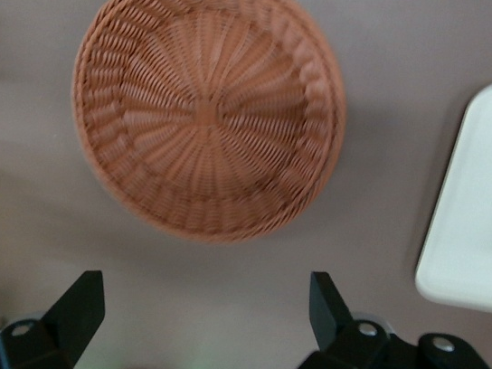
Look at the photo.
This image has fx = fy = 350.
in-plane offset from the gripper axis to the empty basket seen at column 206, row 114 ... left by 0.021 meters and up by 0.067 meters
fingertips to the empty basket seen at column 206, row 114 along approach axis ... 0.267 meters
hand lateral shift for the tray seen at column 478, row 240 ... right by 0.298 meters
the tray seen at column 478, row 240 offset from the jaw tips along pointing direction ... 0.233 meters
